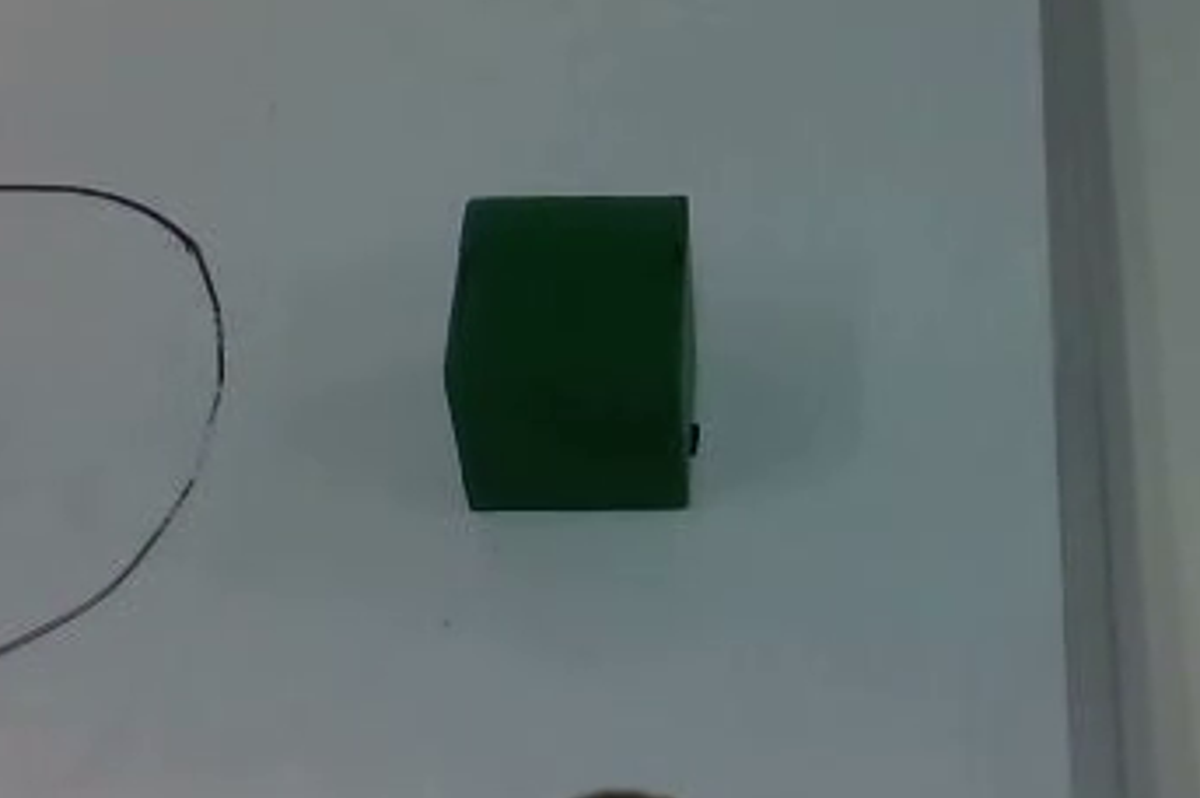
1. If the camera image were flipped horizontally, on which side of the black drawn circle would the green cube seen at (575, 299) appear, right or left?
left
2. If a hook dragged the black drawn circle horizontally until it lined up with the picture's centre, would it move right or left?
right
